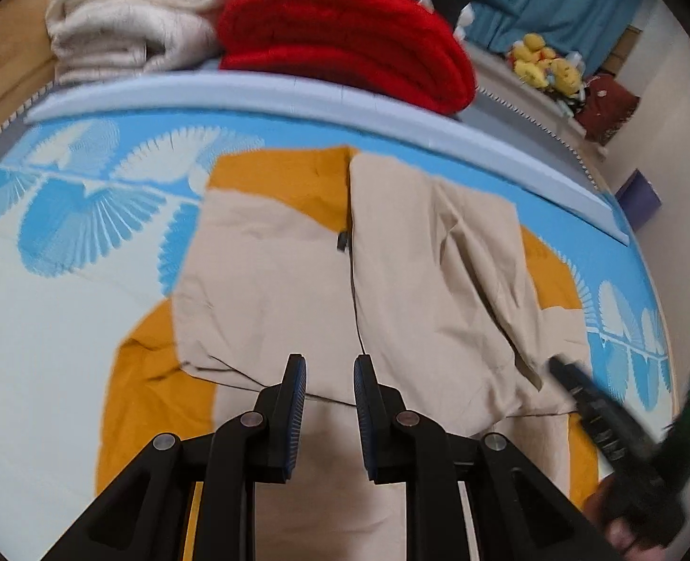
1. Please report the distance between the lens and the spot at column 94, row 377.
18.1 centimeters
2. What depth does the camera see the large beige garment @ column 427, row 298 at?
29.8 centimeters
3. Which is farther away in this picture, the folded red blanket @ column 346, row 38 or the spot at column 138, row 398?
The folded red blanket @ column 346, row 38
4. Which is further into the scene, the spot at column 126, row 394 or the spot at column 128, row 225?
The spot at column 128, row 225
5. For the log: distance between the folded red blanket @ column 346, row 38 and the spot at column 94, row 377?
65.0 centimeters
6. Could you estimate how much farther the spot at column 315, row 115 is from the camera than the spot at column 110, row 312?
21.6 centimeters
